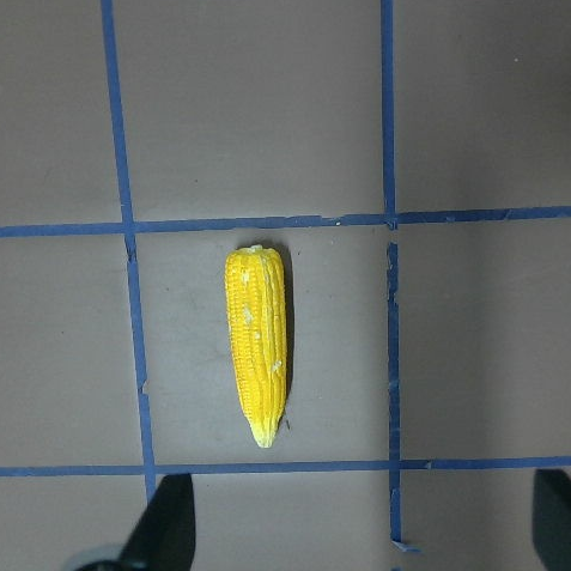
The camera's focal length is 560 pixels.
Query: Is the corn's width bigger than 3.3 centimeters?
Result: yes
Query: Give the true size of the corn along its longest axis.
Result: 18.3 centimeters
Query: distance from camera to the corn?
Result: 46.5 centimeters
